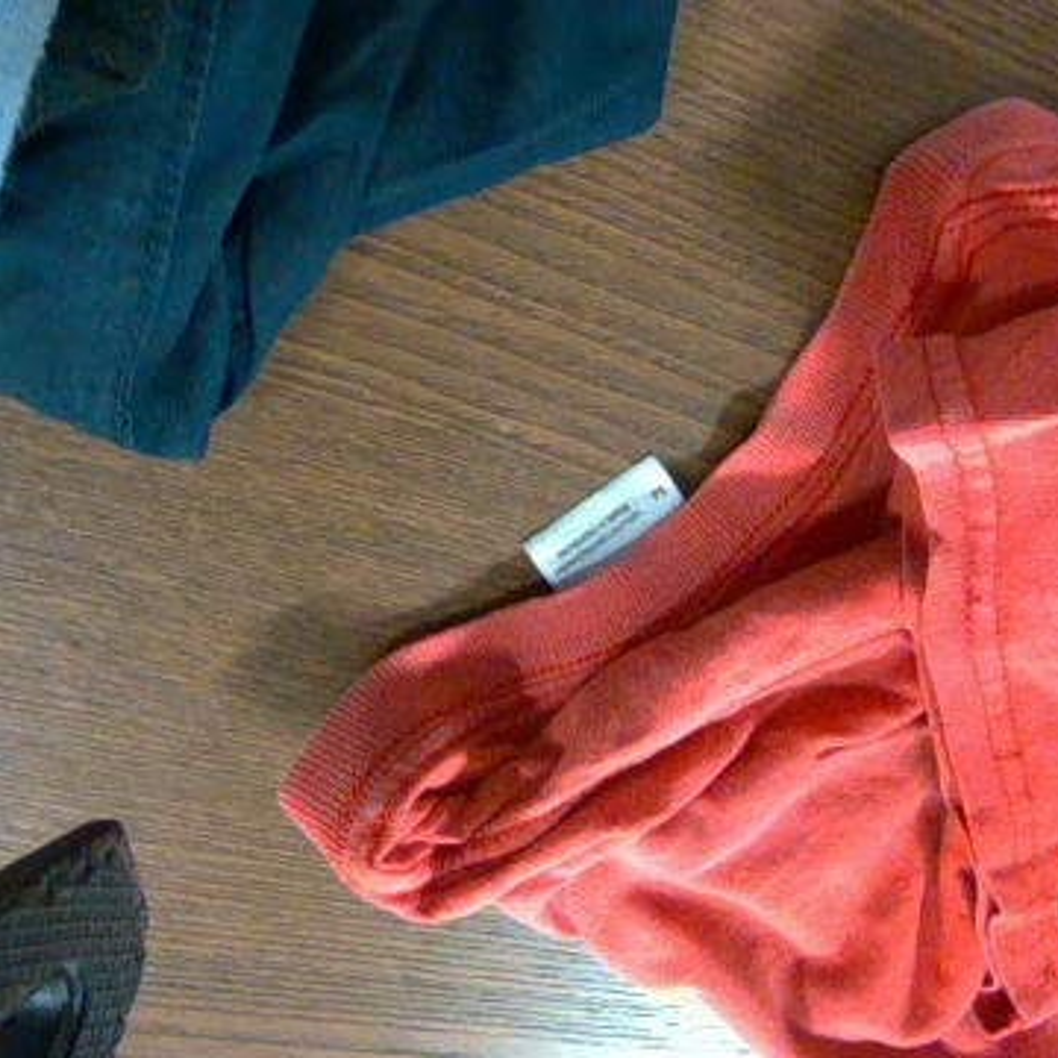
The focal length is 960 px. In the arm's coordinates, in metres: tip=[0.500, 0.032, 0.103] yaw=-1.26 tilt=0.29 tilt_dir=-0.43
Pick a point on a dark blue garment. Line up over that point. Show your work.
Dark blue garment: at (245, 127)
Where the gripper would land: (507, 568)
Offset right in the picture ≈ -0.040 m
Offset up in the picture ≈ 0.078 m
Picture right, in the arm's axes = (cos(yaw), sin(yaw)) = (cos(-1.26), sin(-1.26)) = (0.306, -0.952)
Picture up, in the arm's axes = (-sin(yaw), cos(yaw)) = (0.952, 0.306)
Move = offset right * picture right + offset up * picture up = -0.040 * (0.306, -0.952) + 0.078 * (0.952, 0.306) = (0.062, 0.062) m
Target = tip + move = (0.500, 0.032) + (0.062, 0.062) = (0.562, 0.094) m
Length of the move = sqrt(0.062^2 + 0.062^2) = 0.088 m
Already lined up (within 0.02 m)? 0.088 >= 0.02, so no
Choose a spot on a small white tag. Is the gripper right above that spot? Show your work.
Small white tag: at (612, 518)
Where the gripper would land: (507, 568)
Offset right in the picture ≈ 0.022 m
Offset up in the picture ≈ 0.010 m
Picture right, in the arm's axes = (cos(yaw), sin(yaw)) = (cos(-1.26), sin(-1.26)) = (0.306, -0.952)
Picture up, in the arm's axes = (-sin(yaw), cos(yaw)) = (0.952, 0.306)
Move = offset right * picture right + offset up * picture up = 0.022 * (0.306, -0.952) + 0.010 * (0.952, 0.306) = (0.016, -0.018) m
Target = tip + move = (0.500, 0.032) + (0.016, -0.018) = (0.516, 0.014) m
Length of the move = sqrt(0.016^2 + (-0.018)^2) = 0.024 m
Lined up (within 0.02 m)? 0.024 >= 0.02, so no
